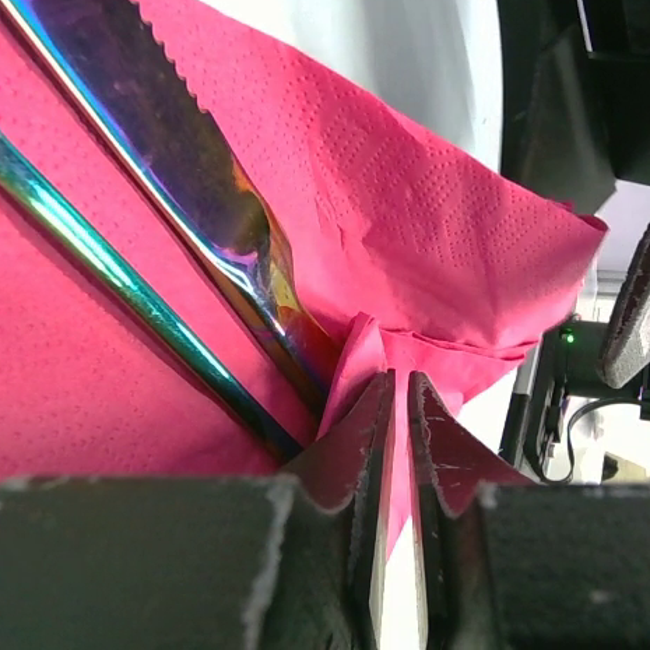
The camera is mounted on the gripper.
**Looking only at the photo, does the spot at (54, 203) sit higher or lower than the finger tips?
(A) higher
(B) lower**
A

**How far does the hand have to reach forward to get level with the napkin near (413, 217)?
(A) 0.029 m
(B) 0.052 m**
A

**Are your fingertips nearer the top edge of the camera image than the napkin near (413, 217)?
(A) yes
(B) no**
B

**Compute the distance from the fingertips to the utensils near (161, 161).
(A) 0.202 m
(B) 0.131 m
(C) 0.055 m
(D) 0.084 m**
D

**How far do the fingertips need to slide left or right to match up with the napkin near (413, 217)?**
0.004 m to the right

